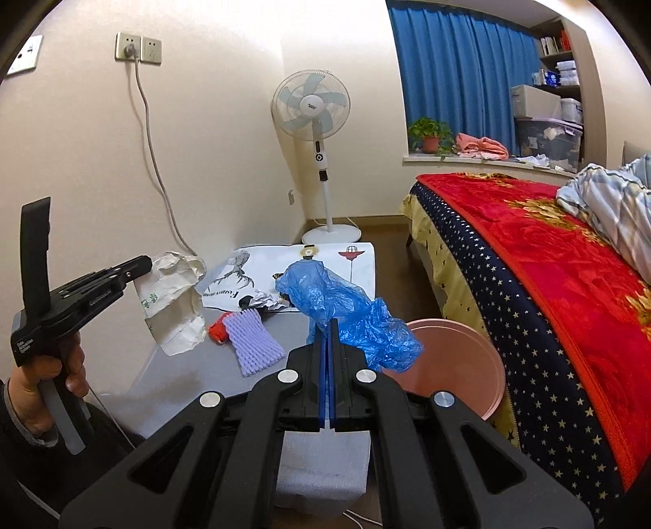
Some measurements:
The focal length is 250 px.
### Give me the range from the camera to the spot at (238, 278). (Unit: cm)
70.7 cm

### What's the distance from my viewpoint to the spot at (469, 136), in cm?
165.8 cm

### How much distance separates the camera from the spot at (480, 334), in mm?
407 mm

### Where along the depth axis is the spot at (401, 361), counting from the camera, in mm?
121 mm

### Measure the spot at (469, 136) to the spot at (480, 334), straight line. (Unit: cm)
199.3 cm

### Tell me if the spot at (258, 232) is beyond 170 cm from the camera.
No

